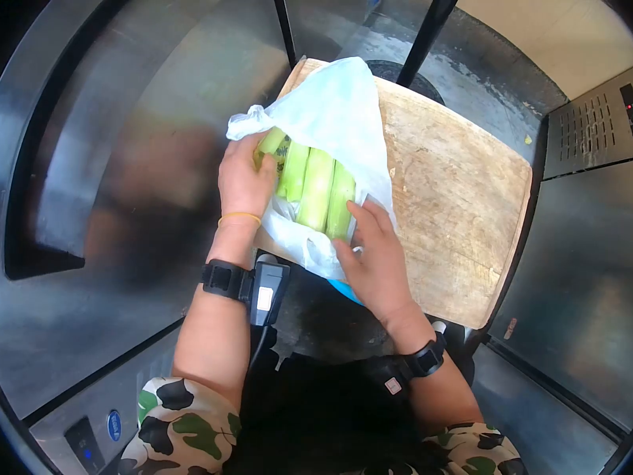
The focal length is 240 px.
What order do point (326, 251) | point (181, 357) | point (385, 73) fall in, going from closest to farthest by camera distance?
point (181, 357) < point (326, 251) < point (385, 73)

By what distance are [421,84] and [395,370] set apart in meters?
0.836

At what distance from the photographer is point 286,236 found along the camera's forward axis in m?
0.308

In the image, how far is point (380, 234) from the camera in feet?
0.850

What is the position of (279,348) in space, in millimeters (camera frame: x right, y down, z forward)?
(-122, 359, 724)

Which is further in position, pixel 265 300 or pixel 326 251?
pixel 326 251

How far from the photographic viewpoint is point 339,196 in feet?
1.045

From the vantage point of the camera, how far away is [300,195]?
0.325 m

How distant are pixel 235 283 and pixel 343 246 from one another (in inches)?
5.10

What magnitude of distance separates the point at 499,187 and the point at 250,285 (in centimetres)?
42.2

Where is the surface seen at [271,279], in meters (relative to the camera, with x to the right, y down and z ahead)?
(-0.046, 0.043, 0.243)

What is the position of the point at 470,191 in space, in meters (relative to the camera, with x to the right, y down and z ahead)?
(0.251, -0.077, 0.337)

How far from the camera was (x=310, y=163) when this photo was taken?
1.050 feet

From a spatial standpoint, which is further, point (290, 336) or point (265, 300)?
point (290, 336)

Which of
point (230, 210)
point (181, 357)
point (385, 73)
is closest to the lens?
point (181, 357)

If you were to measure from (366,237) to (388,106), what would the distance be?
233mm

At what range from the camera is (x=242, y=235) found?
252 mm

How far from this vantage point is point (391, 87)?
338 millimetres

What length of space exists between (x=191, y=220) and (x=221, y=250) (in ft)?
0.536

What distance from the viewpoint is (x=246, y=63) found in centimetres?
32.6

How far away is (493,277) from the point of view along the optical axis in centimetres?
34.1

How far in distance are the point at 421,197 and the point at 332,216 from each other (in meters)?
0.144

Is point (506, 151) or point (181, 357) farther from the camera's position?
point (506, 151)
